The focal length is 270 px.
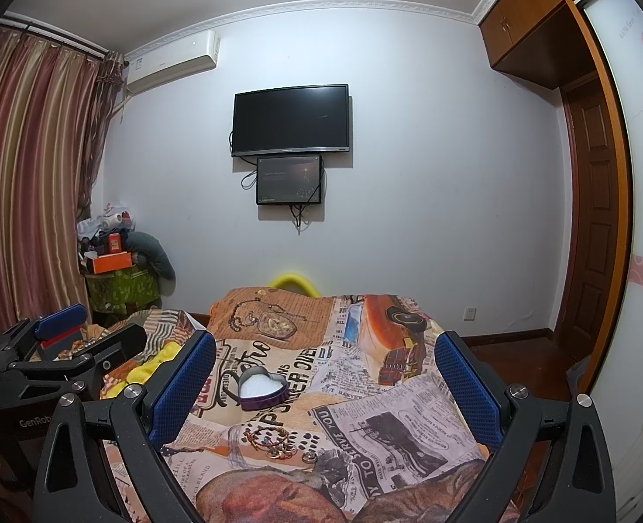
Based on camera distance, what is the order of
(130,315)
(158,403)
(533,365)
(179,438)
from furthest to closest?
1. (533,365)
2. (130,315)
3. (179,438)
4. (158,403)

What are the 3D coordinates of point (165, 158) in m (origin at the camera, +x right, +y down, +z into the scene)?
(-1.157, -0.756, 1.652)

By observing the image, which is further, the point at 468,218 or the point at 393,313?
the point at 468,218

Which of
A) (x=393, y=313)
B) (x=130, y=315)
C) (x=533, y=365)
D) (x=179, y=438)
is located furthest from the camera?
(x=533, y=365)

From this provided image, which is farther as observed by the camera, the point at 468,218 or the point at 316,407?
the point at 468,218

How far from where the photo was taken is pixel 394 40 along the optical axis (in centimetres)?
135.1

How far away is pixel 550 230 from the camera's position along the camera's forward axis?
1.470 m

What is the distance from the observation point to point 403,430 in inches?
15.27

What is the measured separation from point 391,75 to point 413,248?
3.786ft

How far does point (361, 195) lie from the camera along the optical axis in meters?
1.586

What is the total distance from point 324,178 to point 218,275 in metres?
0.965

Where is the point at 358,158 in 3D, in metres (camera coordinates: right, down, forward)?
(0.222, -0.624, 1.545)

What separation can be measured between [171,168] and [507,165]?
2.362 metres

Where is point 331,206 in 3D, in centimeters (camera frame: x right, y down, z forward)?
(5.8, -33.6, 161.6)

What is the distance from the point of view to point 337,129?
1.455 metres

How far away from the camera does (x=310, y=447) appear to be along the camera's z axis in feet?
1.085

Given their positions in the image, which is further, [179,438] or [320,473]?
[179,438]

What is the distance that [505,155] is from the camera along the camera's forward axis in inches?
56.11

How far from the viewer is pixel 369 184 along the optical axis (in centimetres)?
156.9

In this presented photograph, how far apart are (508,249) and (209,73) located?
248.6cm

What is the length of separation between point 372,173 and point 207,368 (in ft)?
5.263

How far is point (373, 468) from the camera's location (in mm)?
283

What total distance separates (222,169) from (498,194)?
1851 mm
